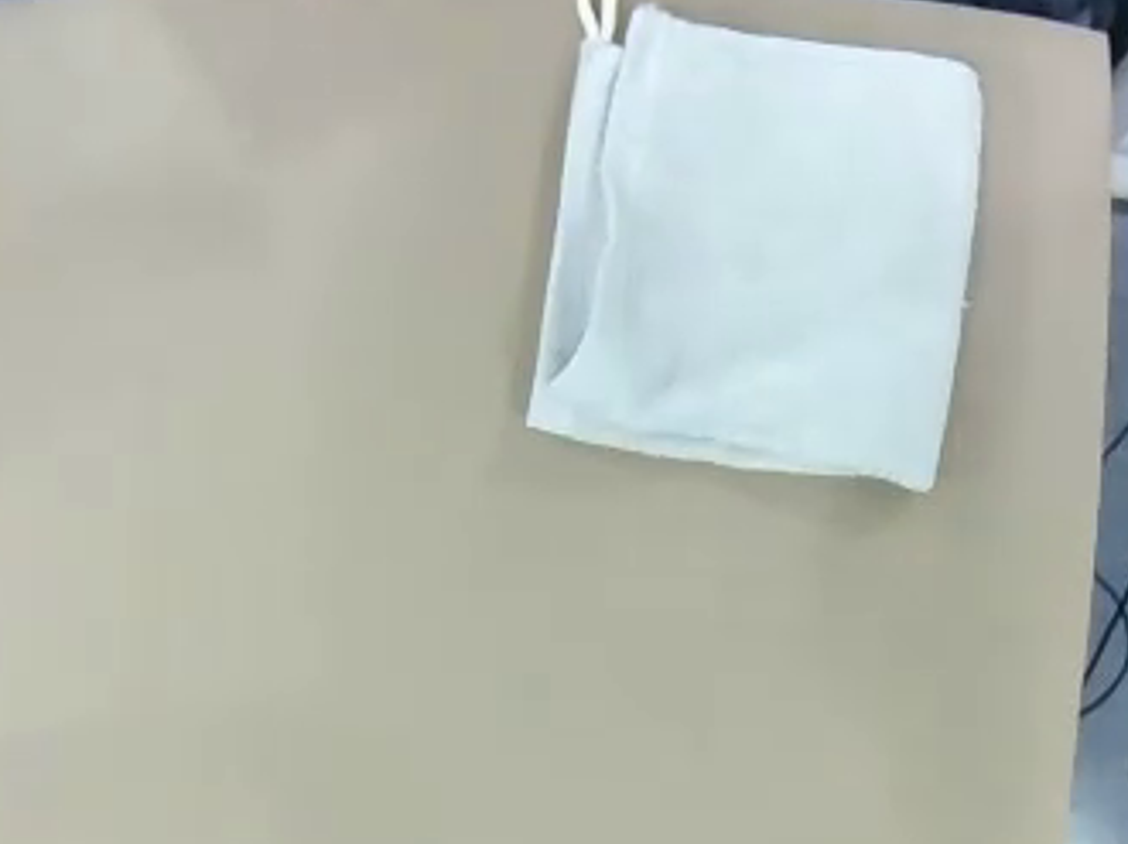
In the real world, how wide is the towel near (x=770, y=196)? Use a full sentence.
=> The true width of the towel near (x=770, y=196) is 17.2 centimetres.
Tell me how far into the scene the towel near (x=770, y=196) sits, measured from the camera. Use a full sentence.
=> In this image, the depth of the towel near (x=770, y=196) is roughly 48.6 centimetres.
